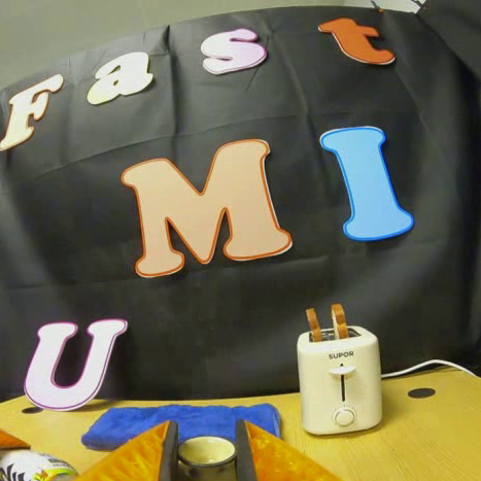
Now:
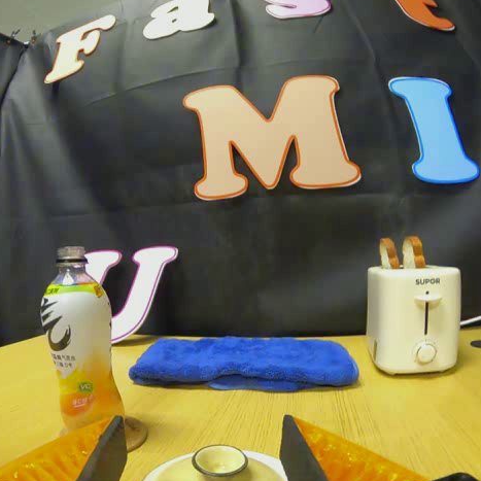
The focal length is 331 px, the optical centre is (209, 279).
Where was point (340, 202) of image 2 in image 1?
[273, 269]
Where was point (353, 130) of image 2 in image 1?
[285, 193]
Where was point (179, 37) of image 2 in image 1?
[120, 102]
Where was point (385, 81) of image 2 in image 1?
[317, 136]
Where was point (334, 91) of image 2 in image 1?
[265, 155]
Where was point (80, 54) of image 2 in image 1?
[30, 119]
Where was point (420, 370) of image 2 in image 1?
[342, 430]
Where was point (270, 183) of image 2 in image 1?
[205, 258]
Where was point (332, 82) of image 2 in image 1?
[263, 146]
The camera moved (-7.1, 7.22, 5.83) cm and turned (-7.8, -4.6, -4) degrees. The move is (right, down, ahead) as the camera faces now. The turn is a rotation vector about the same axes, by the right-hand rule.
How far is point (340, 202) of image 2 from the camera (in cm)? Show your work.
In image 1: (273, 269)
Lens distortion: too large to triangulate
Depth by eye ≈ 63.1 cm
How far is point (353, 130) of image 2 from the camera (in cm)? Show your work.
In image 1: (285, 193)
Lens distortion: too large to triangulate
Depth by eye ≈ 61.2 cm
